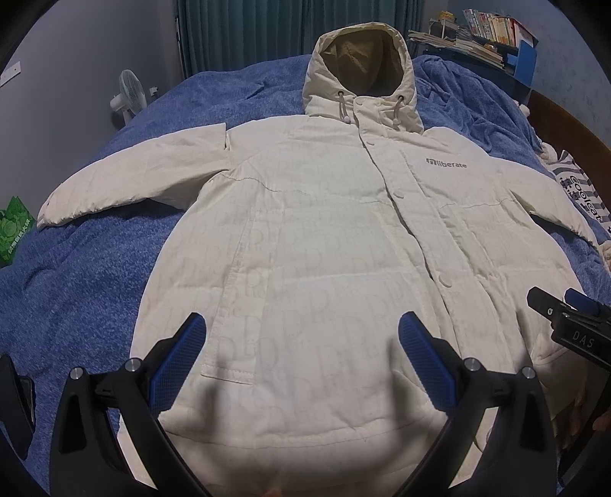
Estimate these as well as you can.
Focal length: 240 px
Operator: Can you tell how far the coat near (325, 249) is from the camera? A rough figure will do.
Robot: The estimated depth of the coat near (325, 249) from the camera is 20 cm.
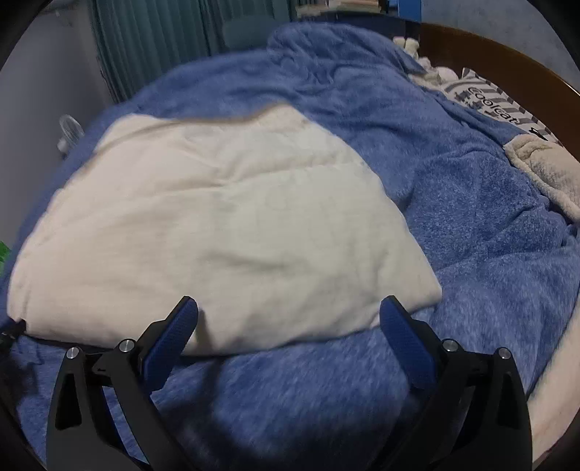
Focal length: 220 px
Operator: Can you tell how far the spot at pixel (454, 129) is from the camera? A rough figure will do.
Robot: The estimated depth of the spot at pixel (454, 129) from the camera is 25 cm.
